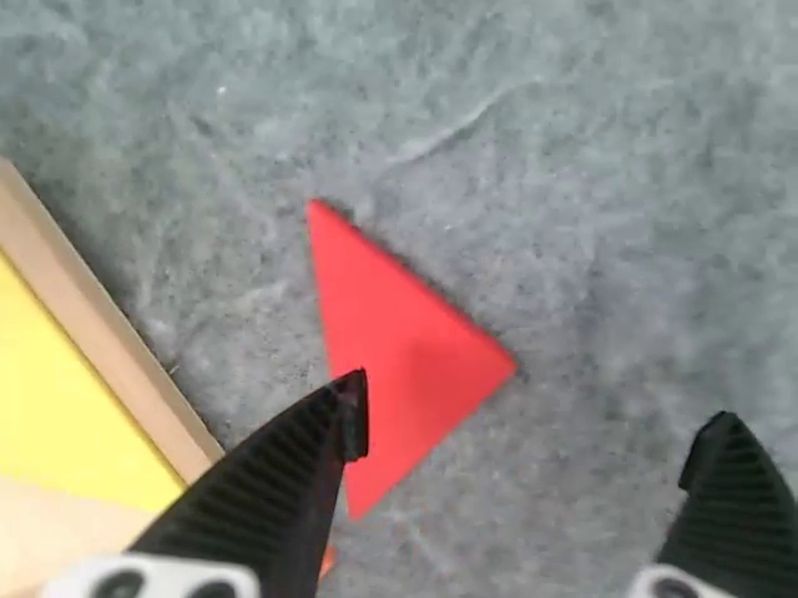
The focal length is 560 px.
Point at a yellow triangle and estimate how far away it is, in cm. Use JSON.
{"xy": [70, 439], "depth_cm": 15.1}
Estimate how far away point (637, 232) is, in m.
0.15
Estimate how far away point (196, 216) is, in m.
0.14
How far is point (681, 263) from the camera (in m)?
0.15
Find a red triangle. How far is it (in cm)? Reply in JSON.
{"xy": [433, 366], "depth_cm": 15.8}
